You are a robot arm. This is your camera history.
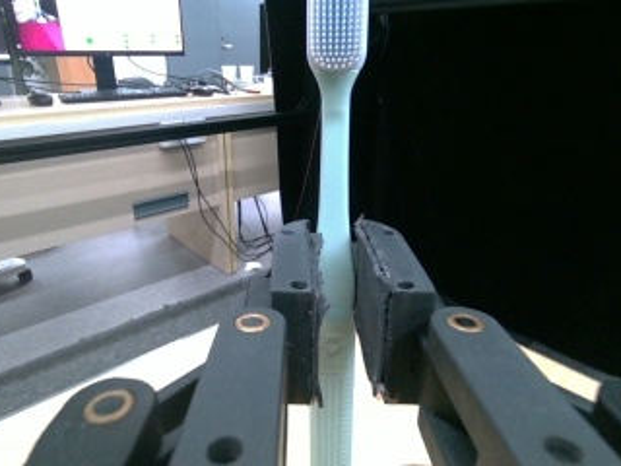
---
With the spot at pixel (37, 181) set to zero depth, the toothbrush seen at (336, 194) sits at -115.2 centimetres.
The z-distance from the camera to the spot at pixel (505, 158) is 104.5 centimetres.
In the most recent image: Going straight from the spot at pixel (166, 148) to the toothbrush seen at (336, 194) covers 152.1 centimetres.
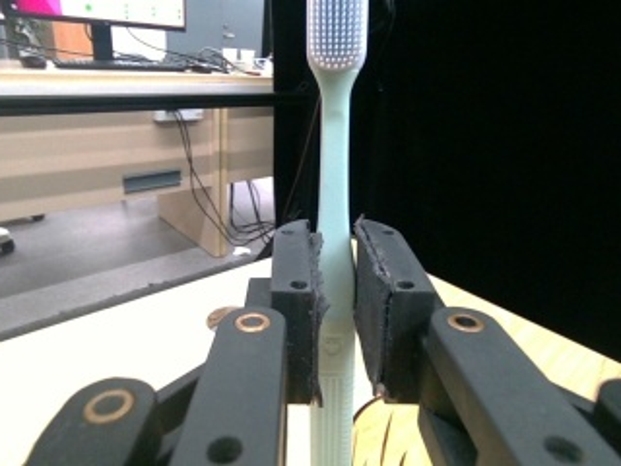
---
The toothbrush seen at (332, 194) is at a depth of 9.7 centimetres.
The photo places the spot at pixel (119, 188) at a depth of 145.0 centimetres.
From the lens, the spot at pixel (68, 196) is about 134.3 centimetres away.
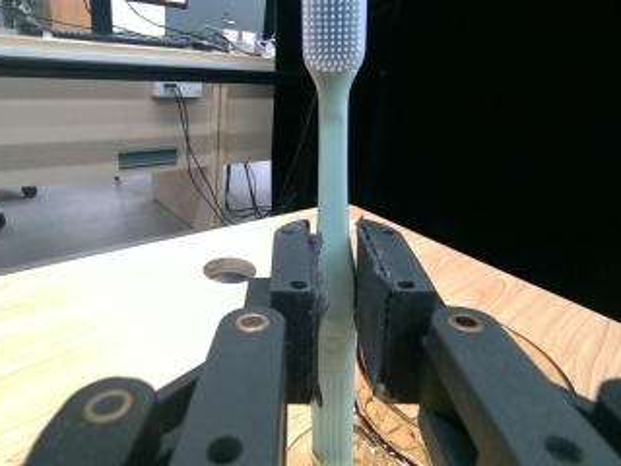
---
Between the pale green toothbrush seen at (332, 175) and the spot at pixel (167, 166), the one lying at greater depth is the spot at pixel (167, 166).
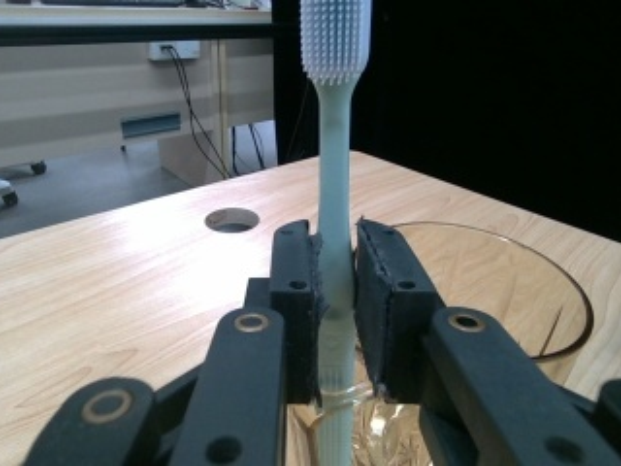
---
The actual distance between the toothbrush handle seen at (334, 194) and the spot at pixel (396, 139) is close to 125.6 centimetres.
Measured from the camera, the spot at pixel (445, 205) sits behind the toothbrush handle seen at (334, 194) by 34.8 centimetres.
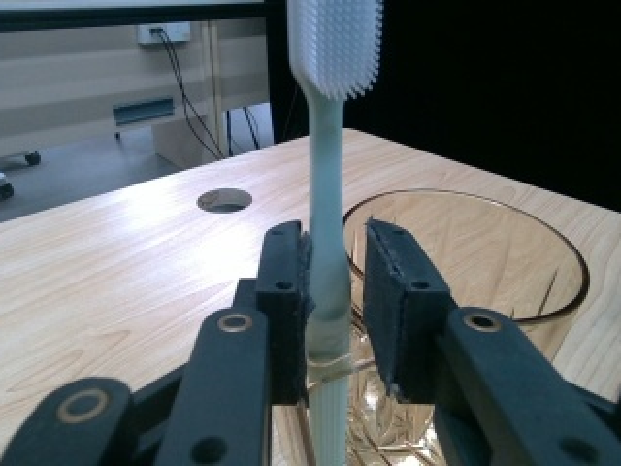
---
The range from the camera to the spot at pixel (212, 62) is 155.4 centimetres.
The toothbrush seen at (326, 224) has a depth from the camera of 9.3 centimetres.
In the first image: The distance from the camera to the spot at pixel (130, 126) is 112.0 centimetres.
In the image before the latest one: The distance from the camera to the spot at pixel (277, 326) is 6.9 centimetres.
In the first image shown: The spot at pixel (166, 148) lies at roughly 149.4 centimetres from the camera.
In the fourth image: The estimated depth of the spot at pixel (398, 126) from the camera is 128.1 centimetres.
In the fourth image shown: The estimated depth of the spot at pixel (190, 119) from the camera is 157.0 centimetres.
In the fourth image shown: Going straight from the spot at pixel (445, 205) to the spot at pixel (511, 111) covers 68.9 centimetres.
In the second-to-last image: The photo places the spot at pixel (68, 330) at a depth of 25.1 centimetres.
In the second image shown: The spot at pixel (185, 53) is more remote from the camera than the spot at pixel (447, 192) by 63.8 centimetres.
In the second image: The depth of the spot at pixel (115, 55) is 168.0 centimetres.
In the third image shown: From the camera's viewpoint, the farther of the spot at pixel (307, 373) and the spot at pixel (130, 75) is the spot at pixel (130, 75).
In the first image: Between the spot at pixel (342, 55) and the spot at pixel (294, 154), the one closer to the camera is the spot at pixel (342, 55).
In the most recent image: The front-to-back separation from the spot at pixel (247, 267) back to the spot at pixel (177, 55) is 116.0 centimetres.
